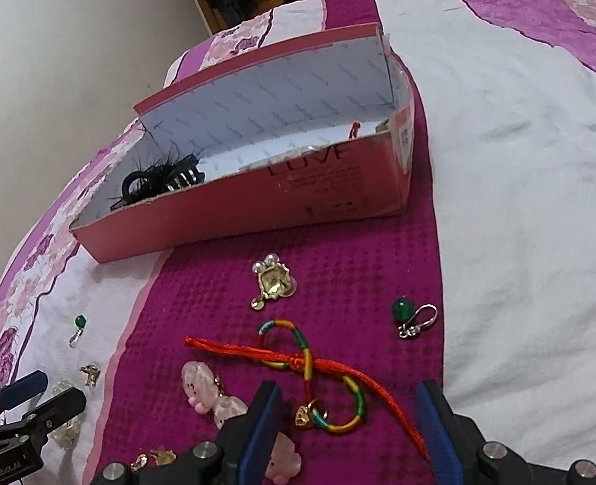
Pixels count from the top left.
Give an estimate of the distance between the surface at (183, 265) and the surface at (378, 345). Tell me briefly.
=> I'd say 14 cm.
Give an estimate of the distance between the surface at (311, 461) and the surface at (118, 439). Tell me briefly.
=> I'd say 11 cm.
Give an estimate of the distance between the surface at (531, 89) and the surface at (389, 107). Tell me briefly.
=> I'd say 14 cm.
From the camera's point of view, how much farther is the surface at (183, 265) than the surface at (118, 439)? Tell me briefly.
=> By about 7 cm.
distance camera the surface at (464, 216)
Tell me briefly.
=> 15 cm or so.
Depth-wise, the surface at (531, 89) or the surface at (378, 345): which comes first? Tell me briefly.
=> I'd say the surface at (378, 345).
Taking the surface at (311, 461) as the reference, how far behind it is the surface at (389, 107) in depth? Tell me briefly.
=> Close to 18 cm.
